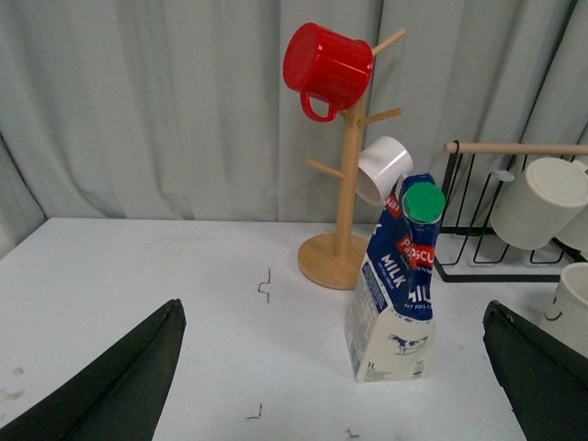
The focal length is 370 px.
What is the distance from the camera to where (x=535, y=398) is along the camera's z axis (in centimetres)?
8.2

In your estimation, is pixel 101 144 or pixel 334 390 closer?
pixel 334 390

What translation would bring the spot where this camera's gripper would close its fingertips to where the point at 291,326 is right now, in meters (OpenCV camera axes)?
(-0.012, 0.099, 0.339)

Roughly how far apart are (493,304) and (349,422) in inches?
11.38

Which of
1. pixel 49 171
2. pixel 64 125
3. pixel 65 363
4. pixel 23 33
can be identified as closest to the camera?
pixel 65 363

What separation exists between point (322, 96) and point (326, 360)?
0.928 ft

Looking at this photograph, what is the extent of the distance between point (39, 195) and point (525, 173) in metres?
0.727

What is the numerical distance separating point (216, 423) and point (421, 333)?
0.203 m

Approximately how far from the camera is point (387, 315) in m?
0.320

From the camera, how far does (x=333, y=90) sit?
14.85 inches

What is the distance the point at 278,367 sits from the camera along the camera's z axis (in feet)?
1.279

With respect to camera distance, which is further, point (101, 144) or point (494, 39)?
point (101, 144)

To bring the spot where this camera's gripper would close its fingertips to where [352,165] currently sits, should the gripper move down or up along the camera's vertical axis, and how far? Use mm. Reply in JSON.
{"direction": "up", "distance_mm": 96}

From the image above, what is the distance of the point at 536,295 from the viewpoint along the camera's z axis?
19.38 inches

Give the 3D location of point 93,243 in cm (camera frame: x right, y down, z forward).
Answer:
(-32.4, 2.8, 58.8)

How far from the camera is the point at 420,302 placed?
29.6cm

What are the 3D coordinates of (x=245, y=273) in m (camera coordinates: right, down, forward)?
(-0.069, 0.067, 0.526)

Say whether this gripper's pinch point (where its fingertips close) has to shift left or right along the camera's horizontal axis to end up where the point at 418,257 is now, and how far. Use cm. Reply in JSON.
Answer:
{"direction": "right", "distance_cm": 9.0}

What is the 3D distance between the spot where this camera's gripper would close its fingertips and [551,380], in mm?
53

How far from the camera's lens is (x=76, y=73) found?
49.0 cm

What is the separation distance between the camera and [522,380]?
85mm

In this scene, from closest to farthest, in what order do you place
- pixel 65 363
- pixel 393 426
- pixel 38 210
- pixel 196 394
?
pixel 393 426
pixel 196 394
pixel 65 363
pixel 38 210

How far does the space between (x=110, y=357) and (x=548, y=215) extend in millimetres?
485

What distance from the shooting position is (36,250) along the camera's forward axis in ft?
1.875

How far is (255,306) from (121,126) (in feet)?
1.047

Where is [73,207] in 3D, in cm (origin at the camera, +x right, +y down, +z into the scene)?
(-38.2, -3.3, 62.9)

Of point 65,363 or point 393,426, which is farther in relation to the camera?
point 65,363
